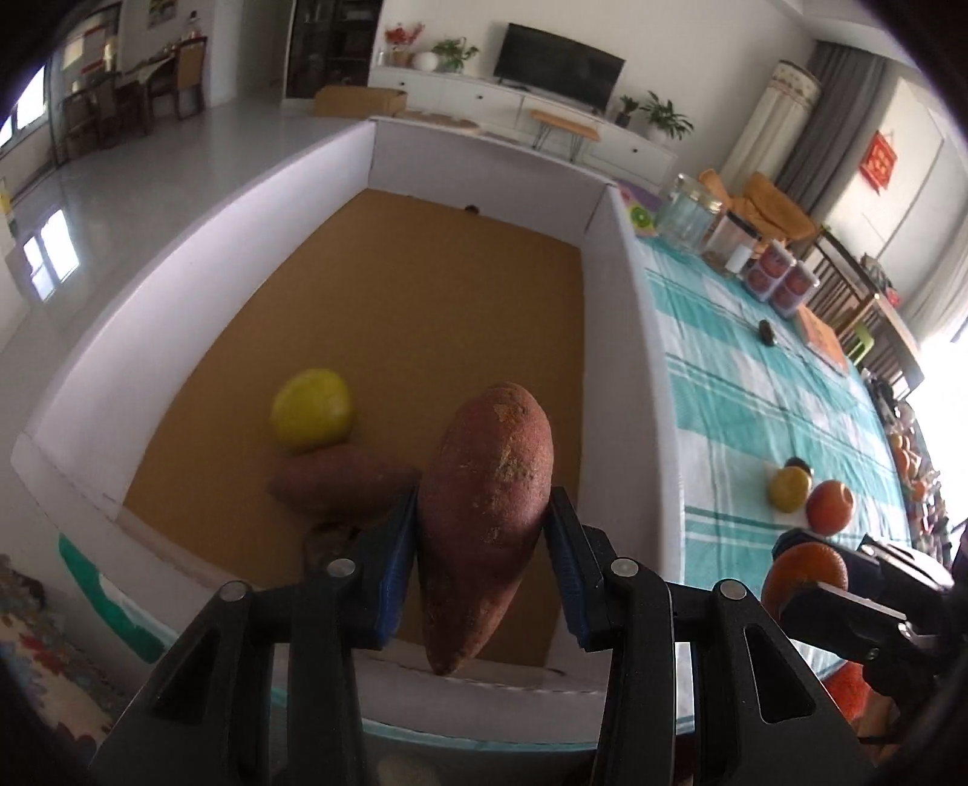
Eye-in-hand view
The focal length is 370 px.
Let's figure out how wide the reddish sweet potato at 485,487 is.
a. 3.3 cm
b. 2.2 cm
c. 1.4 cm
a
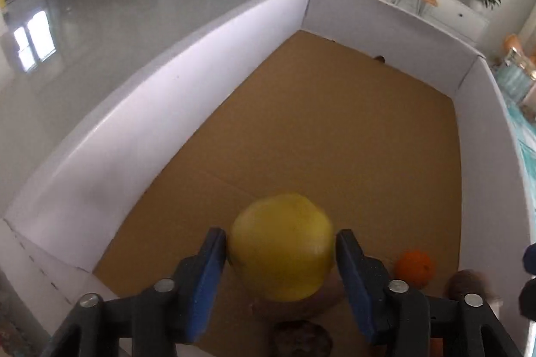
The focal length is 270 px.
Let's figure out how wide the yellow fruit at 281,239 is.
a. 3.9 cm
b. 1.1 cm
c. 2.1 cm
a
